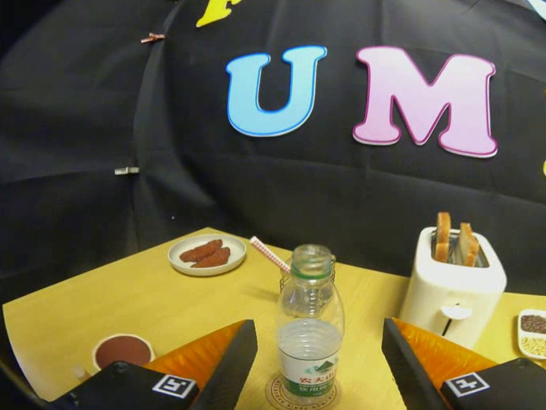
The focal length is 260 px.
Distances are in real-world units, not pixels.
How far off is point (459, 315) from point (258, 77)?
0.80 m

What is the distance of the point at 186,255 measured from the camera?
637 millimetres

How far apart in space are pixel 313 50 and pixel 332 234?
1.935ft

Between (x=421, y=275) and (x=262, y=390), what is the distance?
24.3 cm

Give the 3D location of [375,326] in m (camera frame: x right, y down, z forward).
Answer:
(0.153, 0.218, 0.336)

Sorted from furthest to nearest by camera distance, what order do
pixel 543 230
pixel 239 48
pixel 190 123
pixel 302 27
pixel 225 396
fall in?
1. pixel 190 123
2. pixel 239 48
3. pixel 302 27
4. pixel 543 230
5. pixel 225 396

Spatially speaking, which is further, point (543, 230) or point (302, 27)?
point (302, 27)

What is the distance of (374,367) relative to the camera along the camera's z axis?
0.794 feet

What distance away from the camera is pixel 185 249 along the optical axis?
27.01 inches

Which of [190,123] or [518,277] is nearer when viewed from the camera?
[518,277]

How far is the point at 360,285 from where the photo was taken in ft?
1.61

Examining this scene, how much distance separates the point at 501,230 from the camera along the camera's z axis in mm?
420

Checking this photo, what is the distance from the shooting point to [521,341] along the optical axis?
0.19 m

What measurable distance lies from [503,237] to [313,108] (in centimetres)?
60.6

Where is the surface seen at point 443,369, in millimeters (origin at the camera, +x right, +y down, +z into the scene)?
(65, 76, 65)

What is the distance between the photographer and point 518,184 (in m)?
0.38

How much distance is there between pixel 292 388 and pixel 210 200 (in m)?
0.80

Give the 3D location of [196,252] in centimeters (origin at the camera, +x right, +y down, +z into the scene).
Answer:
(-20.3, 13.6, 64.4)

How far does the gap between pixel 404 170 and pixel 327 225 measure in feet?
0.85

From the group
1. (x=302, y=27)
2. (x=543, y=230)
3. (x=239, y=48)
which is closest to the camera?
(x=543, y=230)

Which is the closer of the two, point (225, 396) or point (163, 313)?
point (225, 396)

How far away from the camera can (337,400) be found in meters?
0.20

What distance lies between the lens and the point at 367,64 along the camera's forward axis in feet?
1.72
